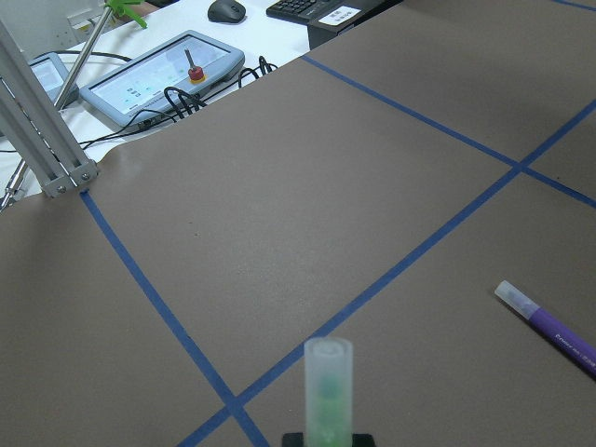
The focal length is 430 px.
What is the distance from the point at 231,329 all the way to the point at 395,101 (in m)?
0.389

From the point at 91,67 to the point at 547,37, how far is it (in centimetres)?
92.8

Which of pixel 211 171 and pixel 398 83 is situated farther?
pixel 398 83

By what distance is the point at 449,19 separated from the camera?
28.89 inches

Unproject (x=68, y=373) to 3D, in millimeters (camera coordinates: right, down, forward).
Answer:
(-209, 135, 392)

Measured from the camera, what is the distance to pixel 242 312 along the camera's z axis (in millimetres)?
411

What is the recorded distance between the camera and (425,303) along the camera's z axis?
0.392 meters

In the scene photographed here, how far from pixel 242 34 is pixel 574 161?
0.800 meters

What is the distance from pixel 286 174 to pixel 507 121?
285 millimetres

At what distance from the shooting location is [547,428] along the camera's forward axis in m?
0.313

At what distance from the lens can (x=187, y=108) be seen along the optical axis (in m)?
0.737

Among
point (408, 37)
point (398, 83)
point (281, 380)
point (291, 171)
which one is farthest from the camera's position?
point (408, 37)

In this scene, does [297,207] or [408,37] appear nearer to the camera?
[297,207]

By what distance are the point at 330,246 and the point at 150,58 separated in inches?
28.49

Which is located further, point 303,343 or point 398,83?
point 398,83

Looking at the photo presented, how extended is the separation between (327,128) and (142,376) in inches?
14.76

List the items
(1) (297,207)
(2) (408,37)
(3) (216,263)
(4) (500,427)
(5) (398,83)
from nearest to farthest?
(4) (500,427) → (3) (216,263) → (1) (297,207) → (5) (398,83) → (2) (408,37)

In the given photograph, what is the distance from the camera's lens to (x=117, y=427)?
35.4 centimetres

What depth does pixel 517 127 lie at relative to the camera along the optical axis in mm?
533

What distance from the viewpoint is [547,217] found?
437mm

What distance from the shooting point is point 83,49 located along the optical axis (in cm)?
95.5

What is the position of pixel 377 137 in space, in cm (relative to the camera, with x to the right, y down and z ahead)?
(10.2, -11.3, 55.4)

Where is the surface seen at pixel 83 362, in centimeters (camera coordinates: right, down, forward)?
(-19.8, 12.7, 39.7)
